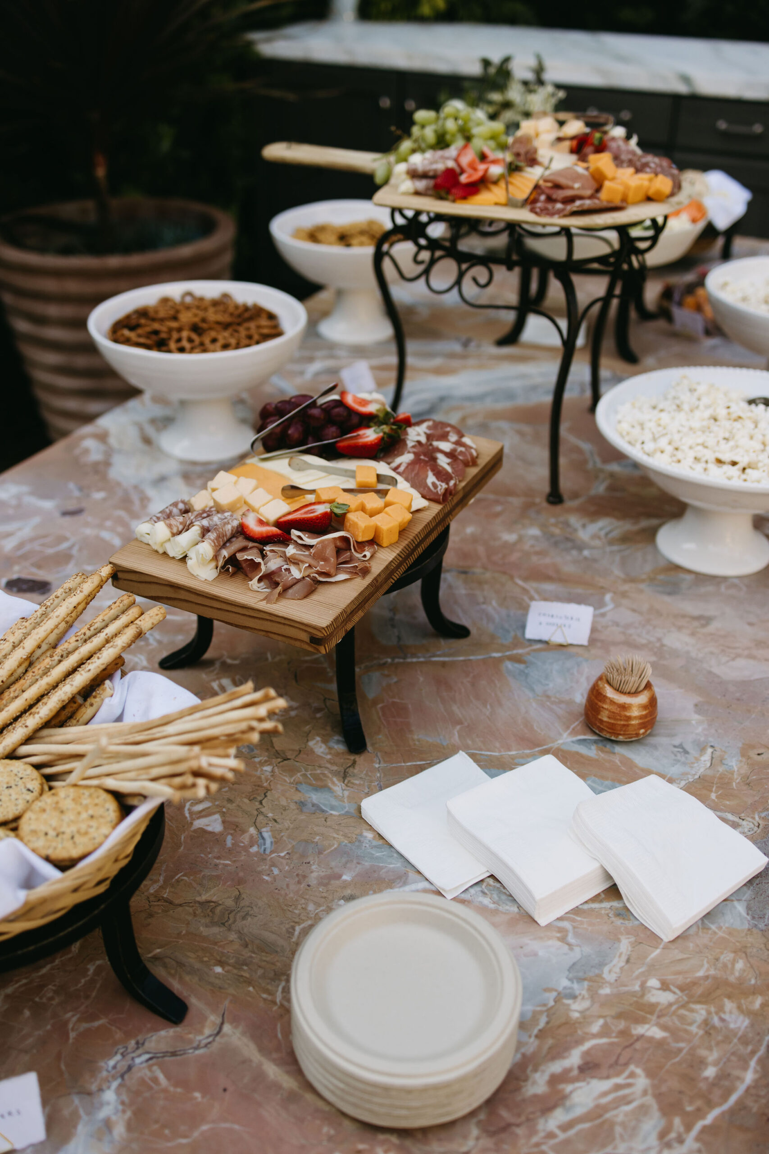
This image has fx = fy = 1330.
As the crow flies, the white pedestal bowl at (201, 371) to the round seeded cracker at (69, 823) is 790 millimeters.
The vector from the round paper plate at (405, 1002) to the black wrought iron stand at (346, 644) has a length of 378 millimeters.
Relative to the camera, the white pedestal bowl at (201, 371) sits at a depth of 1609 millimeters.
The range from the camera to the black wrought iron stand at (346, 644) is 1235 millimeters.
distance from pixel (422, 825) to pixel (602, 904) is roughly 169 millimeters
